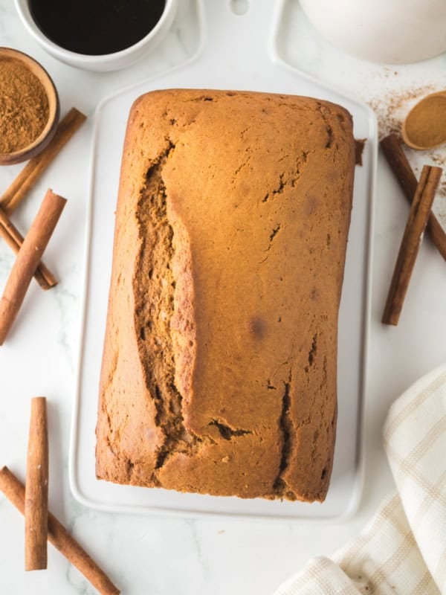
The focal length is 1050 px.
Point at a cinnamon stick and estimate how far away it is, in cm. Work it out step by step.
Position in the image: (36, 490)
Opposite edges: (35, 569), (39, 396)
Size in the image = sqrt((39 - 35)**2 + (569 - 396)**2) = 173 px
True size ~ 9.6 cm
Distance = focal length * true size / size in the image = 1050 * 9.6 / 173 = 58.3 cm
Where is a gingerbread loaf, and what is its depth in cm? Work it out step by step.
Position in the image: (227, 294)
Opposite edges: (209, 491), (245, 92)
Size in the image = sqrt((245 - 209)**2 + (491 - 92)**2) = 401 px
True size ~ 19.8 cm
Distance = focal length * true size / size in the image = 1050 * 19.8 / 401 = 51.8 cm
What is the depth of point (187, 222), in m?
0.51
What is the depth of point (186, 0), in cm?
60.9
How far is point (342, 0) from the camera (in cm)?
56.6
